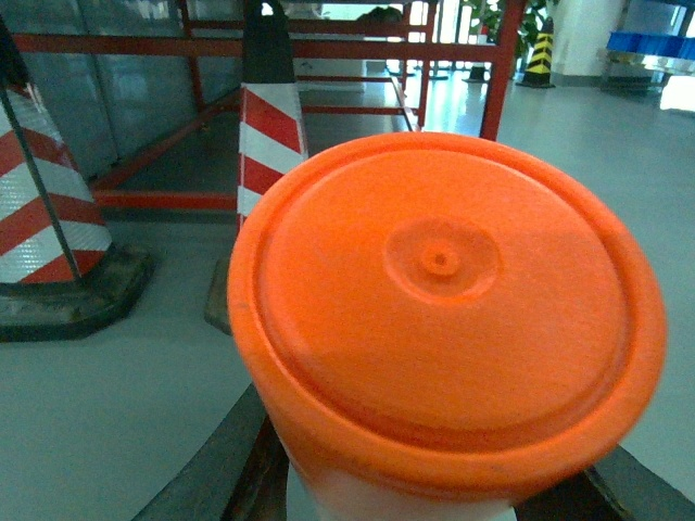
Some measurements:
In this picture, how far from the camera is the orange-lidded container at pixel (445, 305)?
A: 12 centimetres
B: 6 centimetres
C: 25 centimetres
B

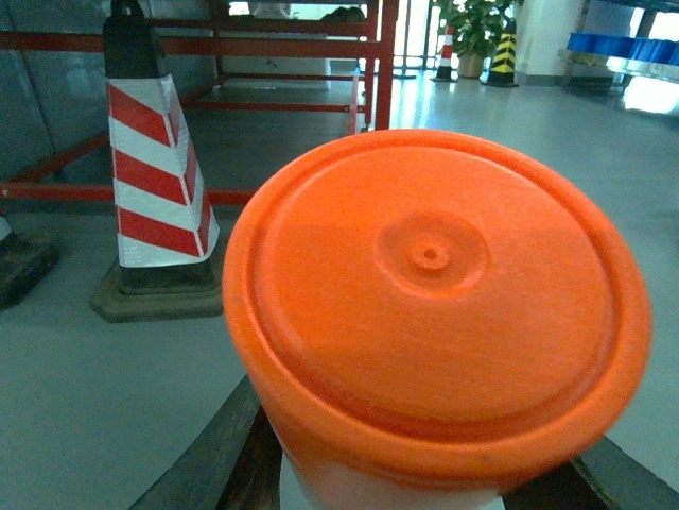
In this picture, how far from the camera is the capacitor at pixel (435, 288)?
A: 14 centimetres
B: 6 centimetres
B

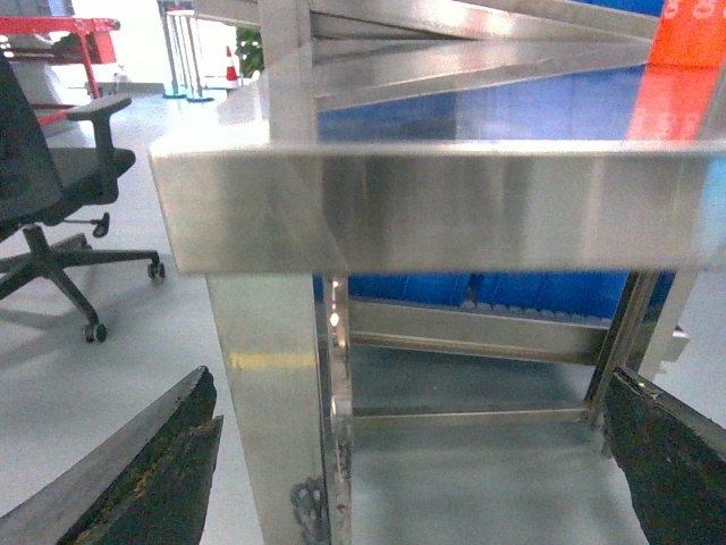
In this picture, how far from the camera is the office chair at pixel (45, 183)?
A: 113 centimetres
B: 222 centimetres
A

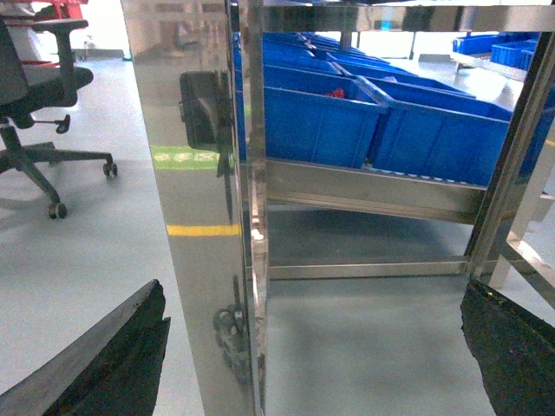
In this picture, how far from the camera is the surface at (78, 155)?
A: 69 centimetres
B: 300 centimetres
C: 144 centimetres
D: 33 centimetres
C

